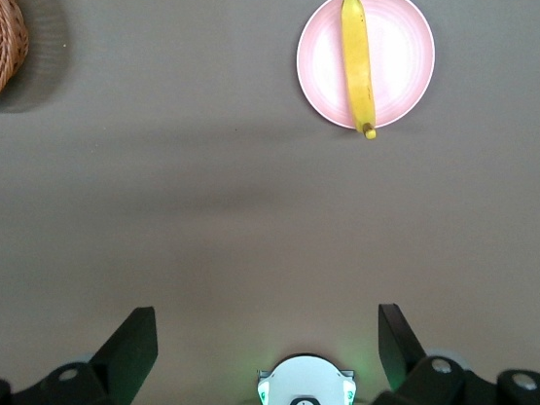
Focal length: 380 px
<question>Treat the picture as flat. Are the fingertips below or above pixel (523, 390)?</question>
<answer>Above</answer>
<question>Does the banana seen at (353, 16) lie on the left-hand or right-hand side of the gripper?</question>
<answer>Right</answer>
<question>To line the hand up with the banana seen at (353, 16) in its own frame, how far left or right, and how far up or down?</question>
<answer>Right: 9.7 cm, then up: 23.1 cm</answer>
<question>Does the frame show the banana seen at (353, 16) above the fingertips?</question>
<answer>Yes</answer>
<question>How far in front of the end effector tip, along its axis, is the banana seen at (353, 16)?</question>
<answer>37.1 cm</answer>
